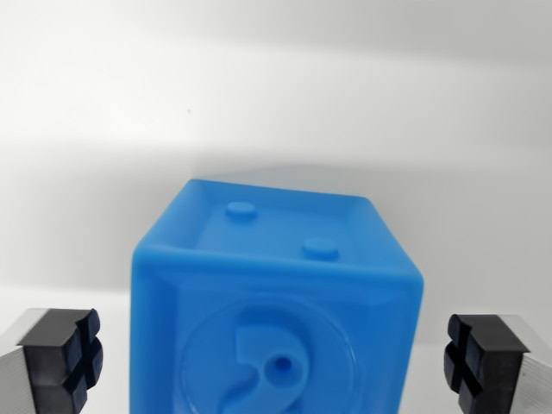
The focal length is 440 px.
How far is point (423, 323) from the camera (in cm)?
14.1
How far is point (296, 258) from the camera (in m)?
0.086
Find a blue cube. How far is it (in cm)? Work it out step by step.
Pixel: (277, 297)
Edge pixels: (132, 297), (420, 297)
Apparent span = 420 − 132 = 288 px
Real span ≈ 5.3 cm
Depth = focal length × real span ÷ apparent span = 440 × 5.3 ÷ 288 = 8.1 cm
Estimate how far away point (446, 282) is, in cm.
13.7
